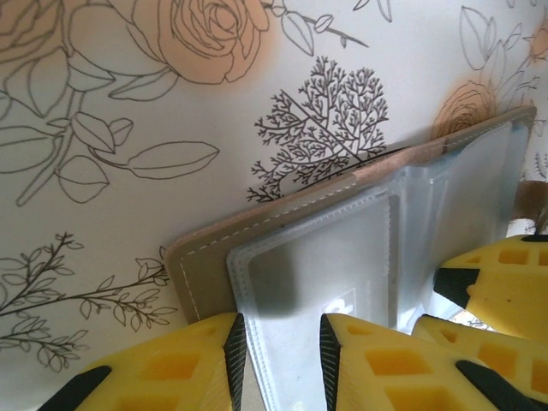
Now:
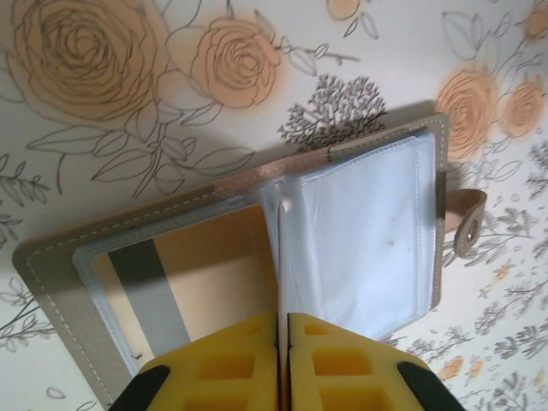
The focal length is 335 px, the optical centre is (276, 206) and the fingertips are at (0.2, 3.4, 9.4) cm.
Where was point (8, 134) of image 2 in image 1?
out of view
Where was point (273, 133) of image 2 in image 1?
[249, 127]
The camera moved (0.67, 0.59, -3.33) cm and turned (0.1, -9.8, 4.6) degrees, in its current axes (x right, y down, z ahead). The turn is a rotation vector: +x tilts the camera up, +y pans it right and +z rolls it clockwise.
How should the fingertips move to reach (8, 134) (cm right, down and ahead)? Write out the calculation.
In image 1: out of view, so can't triangulate
Depth by eye ≈ 8.7 cm
Right of the camera = (x - centre x) · depth / focal length = (8 - 276) · 8.7 / 335 = -7.0 cm
Down from the camera = (y - centre y) · depth / focal length = (134 - 206) · 8.7 / 335 = -1.9 cm
From the fingertips = (right, down, depth) - fingertips = (-7.0, -1.9, 8.7) - (0.2, 3.4, 9.4) = (-7.2, -5.3, -0.7) cm
Between the fingers? no
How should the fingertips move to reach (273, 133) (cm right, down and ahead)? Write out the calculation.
In image 1: (249, 127)
Lens distortion: small
Without the rotation = (249, 127) rotated by (-0.1, 9.8, -4.6) degrees = (300, 128)
Shift in x = 300 - 273 = 27 px
Pixels from centre = 300 - 276 = 24 px
Depth = (focal length · move right - pixels from centre · move ahead) / shift = (335 · 0.67 - 24 · (-3.33)) / 27 = (224.45 - (-79.92)) / 27 = 304.37 / 27 = 11.3 cm
Right of the camera = (x - centre x) · depth / focal length = (273 - 276) · 11.3 / 335 = -0.1 cm
Down from the camera = (y - centre y) · depth / focal length = (133 - 206) · 11.3 / 335 = -2.5 cm
From the fingertips = (right, down, depth) - fingertips = (-0.1, -2.5, 11.3) - (0.2, 3.4, 9.4) = (-0.3, -5.9, 1.9) cm
Between the fingers? no
